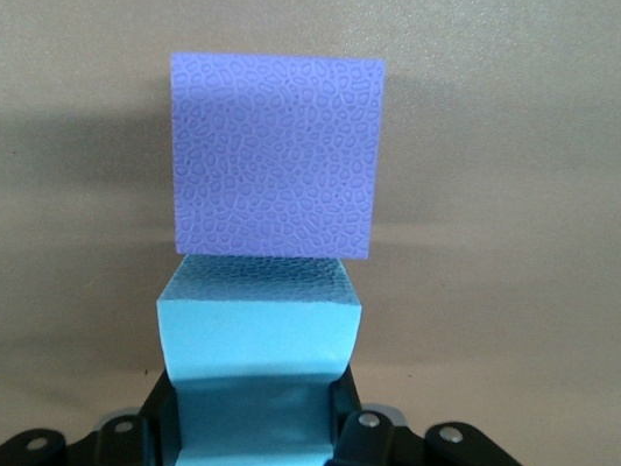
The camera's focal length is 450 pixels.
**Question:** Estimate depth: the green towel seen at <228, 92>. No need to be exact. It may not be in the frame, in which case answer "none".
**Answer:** none

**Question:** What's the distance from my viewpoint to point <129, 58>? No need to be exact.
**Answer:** 0.17 m

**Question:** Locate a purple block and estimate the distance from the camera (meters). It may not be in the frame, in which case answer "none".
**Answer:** <276, 156>, 0.12 m

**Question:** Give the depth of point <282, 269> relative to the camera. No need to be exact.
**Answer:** 0.15 m

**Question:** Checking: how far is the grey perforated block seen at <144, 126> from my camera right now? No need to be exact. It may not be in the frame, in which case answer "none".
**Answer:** none

